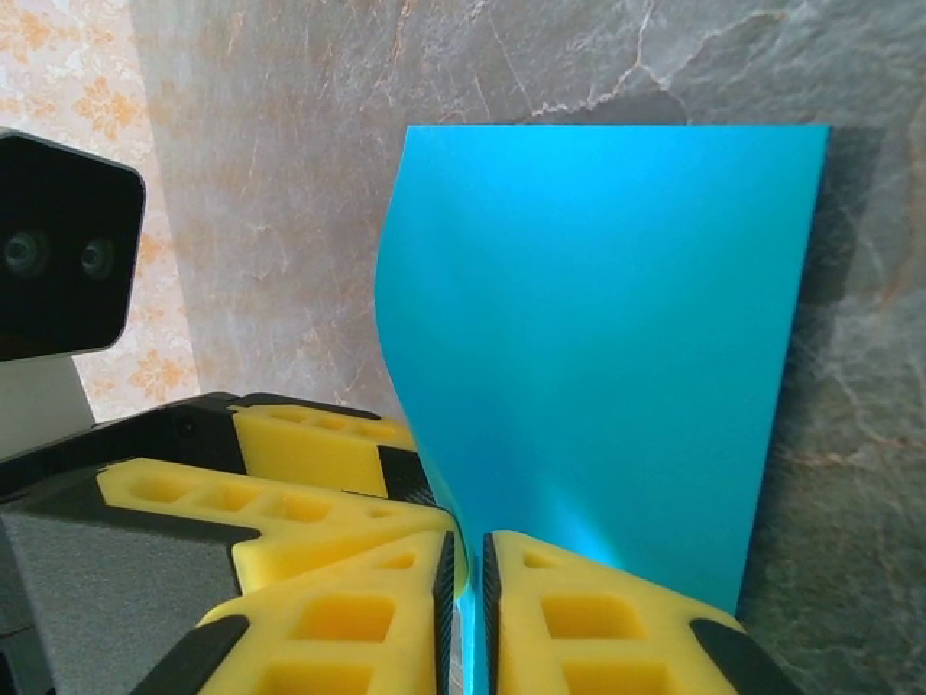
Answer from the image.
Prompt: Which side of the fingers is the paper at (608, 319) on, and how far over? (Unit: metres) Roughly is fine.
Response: 0.02 m right, approximately.

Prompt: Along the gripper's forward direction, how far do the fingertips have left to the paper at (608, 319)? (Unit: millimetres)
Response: 8 mm from the fingertips.

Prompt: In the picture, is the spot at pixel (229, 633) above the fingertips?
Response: No.

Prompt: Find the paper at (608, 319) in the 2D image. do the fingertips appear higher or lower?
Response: The fingertips are lower in the 2D image.

